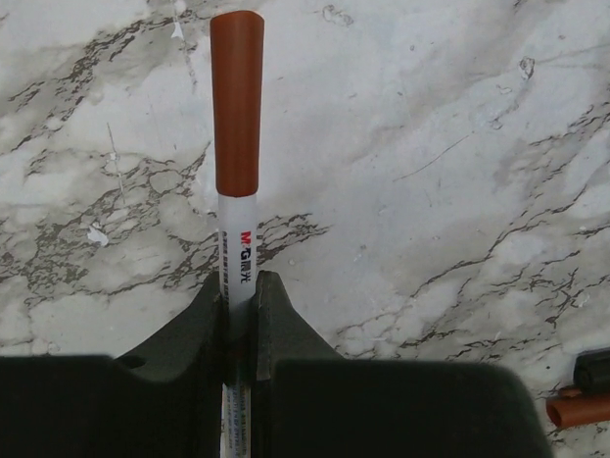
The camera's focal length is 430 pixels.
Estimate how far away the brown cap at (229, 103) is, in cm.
9.3
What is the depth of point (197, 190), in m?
0.169
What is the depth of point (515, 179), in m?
0.173
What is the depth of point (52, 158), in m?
0.166
